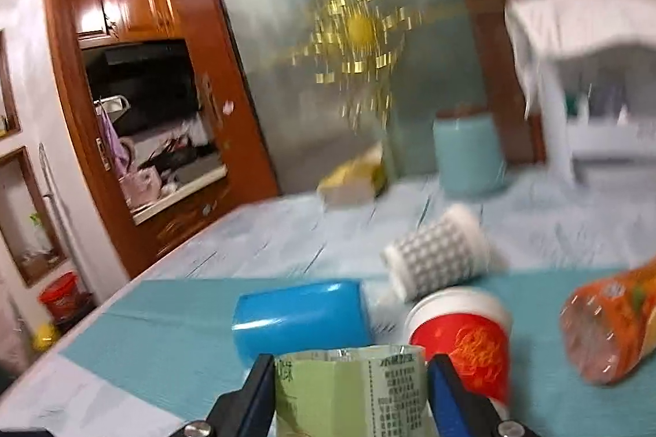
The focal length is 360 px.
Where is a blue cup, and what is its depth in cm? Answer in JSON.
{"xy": [323, 315], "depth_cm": 25.6}
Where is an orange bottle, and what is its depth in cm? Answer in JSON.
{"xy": [616, 318], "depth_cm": 15.7}
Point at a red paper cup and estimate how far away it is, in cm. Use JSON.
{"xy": [462, 323], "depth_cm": 18.7}
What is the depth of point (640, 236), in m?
0.305
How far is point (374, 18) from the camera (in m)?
0.573
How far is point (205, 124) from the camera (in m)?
2.227
